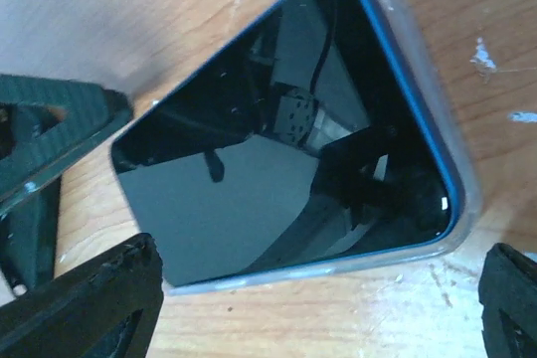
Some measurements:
### How far apart are the fingertips and the phone (m)?
Roughly 0.026 m

